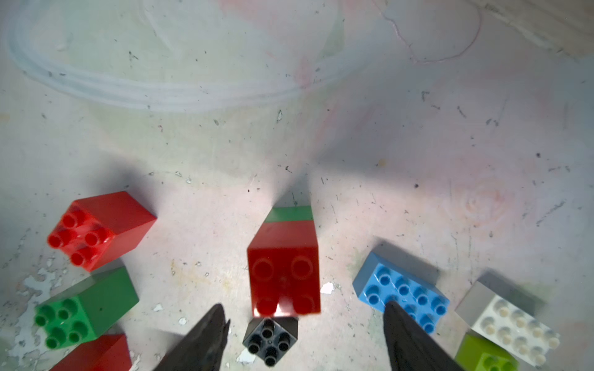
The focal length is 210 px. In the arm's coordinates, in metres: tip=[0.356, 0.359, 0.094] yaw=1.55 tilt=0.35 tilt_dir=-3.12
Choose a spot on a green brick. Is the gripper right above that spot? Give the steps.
Green brick: at (481, 356)
Going straight down, the gripper lands at: (301, 311)
Error right in the image ~ 0.145 m
Error up in the image ~ -0.080 m
Image right, in the arm's axes = (cos(yaw), sin(yaw)) = (cos(1.55), sin(1.55)) = (0.021, 1.000)
Image up, in the arm's axes = (-sin(yaw), cos(yaw)) = (-1.000, 0.021)
Move = error right * image right + error up * image up = 0.145 * (0.021, 1.000) + (-0.080) * (-1.000, 0.021) = (0.083, 0.143) m
New position = tip + move = (0.356, 0.359) + (0.083, 0.143) = (0.439, 0.502) m
Length of the move = sqrt(0.083**2 + 0.143**2) = 0.165 m
Lined up (within 0.02 m)? 0.165 >= 0.02, so no
